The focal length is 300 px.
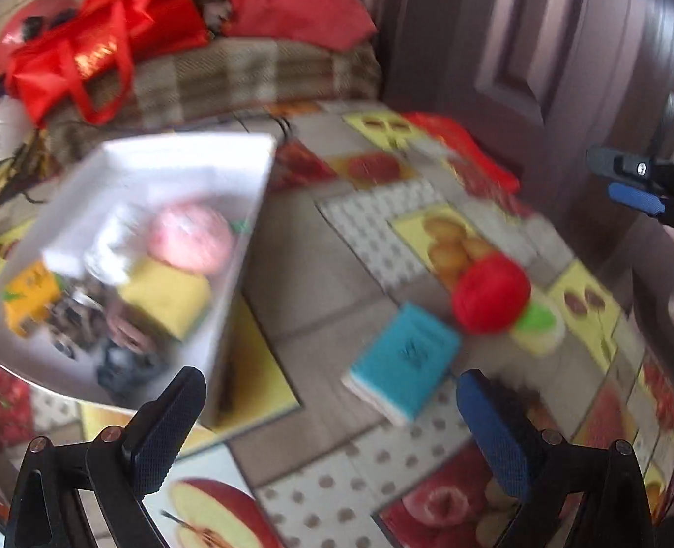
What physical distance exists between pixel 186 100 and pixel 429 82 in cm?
59.9

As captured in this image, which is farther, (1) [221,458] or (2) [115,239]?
(2) [115,239]

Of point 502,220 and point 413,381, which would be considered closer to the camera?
point 413,381

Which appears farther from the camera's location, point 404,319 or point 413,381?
point 404,319

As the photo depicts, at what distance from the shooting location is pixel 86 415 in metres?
0.142

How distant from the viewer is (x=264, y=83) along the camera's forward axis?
20.25 inches

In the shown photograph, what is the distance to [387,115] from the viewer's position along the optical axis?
1.677 feet

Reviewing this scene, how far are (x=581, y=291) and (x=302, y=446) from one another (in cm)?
35.5

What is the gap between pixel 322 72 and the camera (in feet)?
1.729

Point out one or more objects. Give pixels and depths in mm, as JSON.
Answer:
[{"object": "blue sponge block", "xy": [403, 356], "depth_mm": 183}, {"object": "white box", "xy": [236, 224], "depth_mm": 238}, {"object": "red plush ball", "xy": [491, 293], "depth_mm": 191}, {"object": "fruit-print tablecloth", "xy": [334, 509], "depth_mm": 139}, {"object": "yellow block", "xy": [167, 298], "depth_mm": 180}]

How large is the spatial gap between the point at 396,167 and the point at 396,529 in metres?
0.390

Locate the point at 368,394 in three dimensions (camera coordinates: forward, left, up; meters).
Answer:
(0.173, -0.020, -0.072)

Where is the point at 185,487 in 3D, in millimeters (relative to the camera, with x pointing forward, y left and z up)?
(132, 91, -126)

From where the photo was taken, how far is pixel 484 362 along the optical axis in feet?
0.713

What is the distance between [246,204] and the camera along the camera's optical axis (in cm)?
29.2

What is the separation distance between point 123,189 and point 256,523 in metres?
0.364

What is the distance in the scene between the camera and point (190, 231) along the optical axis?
0.203 metres

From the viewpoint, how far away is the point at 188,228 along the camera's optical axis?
20.4cm
